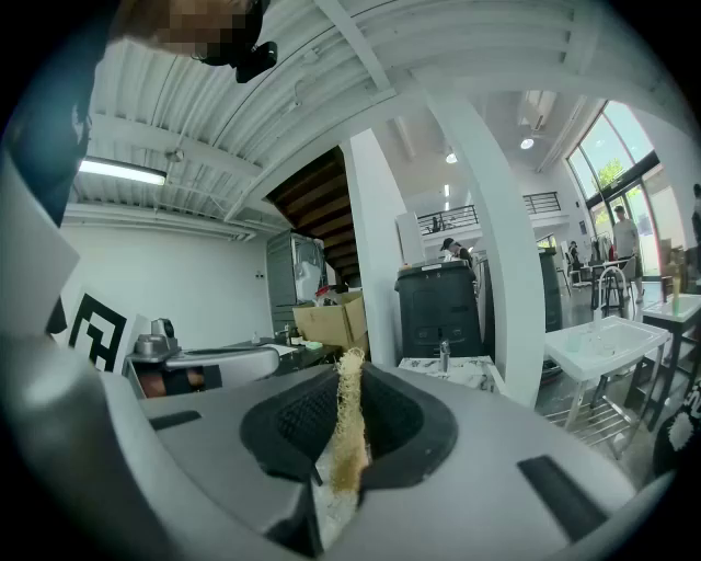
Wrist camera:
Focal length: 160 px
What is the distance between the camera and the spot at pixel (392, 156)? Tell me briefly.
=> About 3.80 metres.
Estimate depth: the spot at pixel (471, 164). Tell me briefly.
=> Its depth is about 0.66 metres.
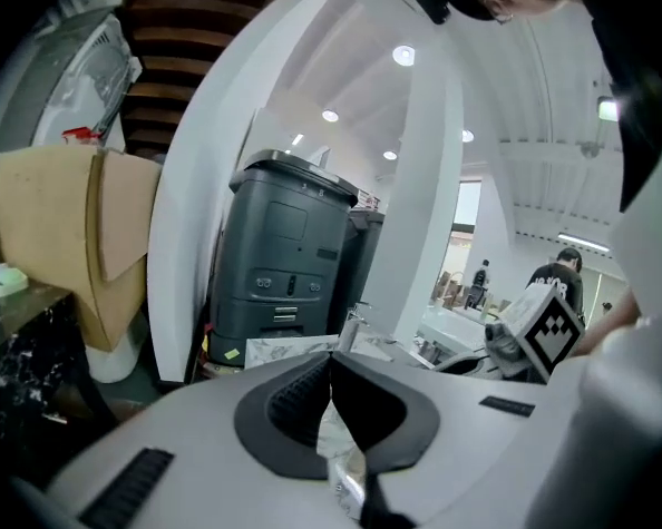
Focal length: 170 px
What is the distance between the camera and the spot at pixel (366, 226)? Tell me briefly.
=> About 1.05 metres.
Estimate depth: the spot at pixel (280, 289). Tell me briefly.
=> Its depth is about 0.67 metres.
